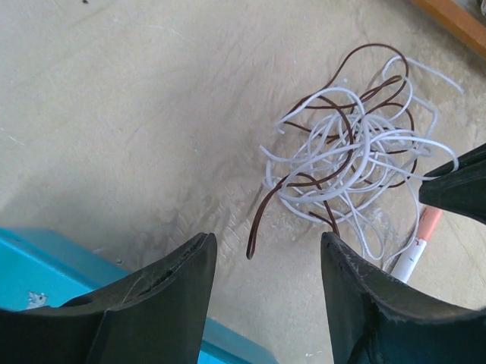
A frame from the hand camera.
Fingertips to the blue bin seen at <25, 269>, what's the distance, in centimeters?
13.6 cm

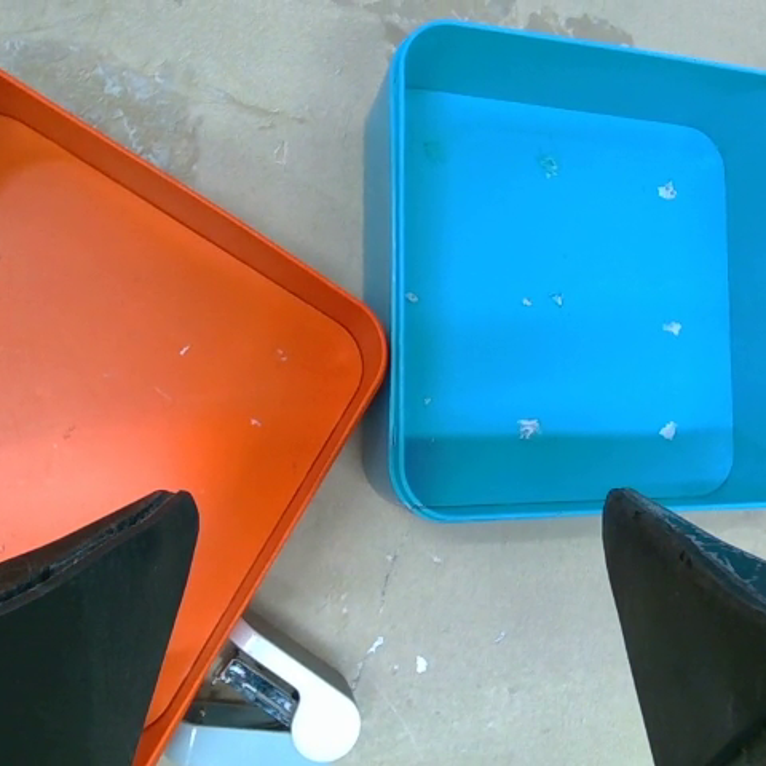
Fingertips to the orange tray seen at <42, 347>, what's the distance, in centimeters?
18.3 cm

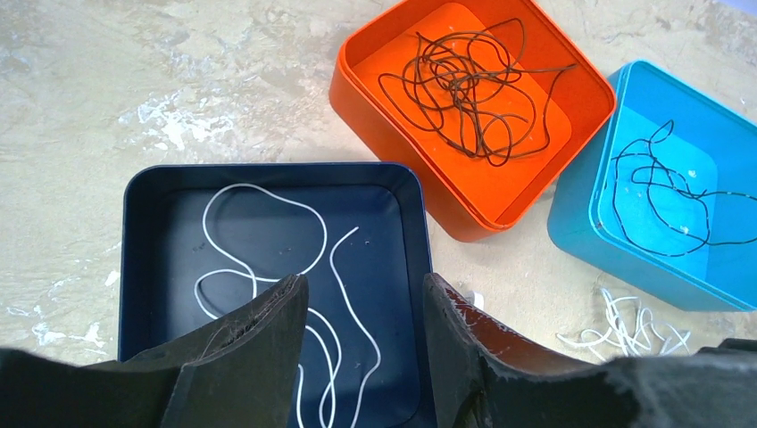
Fingertips to the orange tray seen at <461, 205>, what's the distance, in centimeters?
15.1 cm

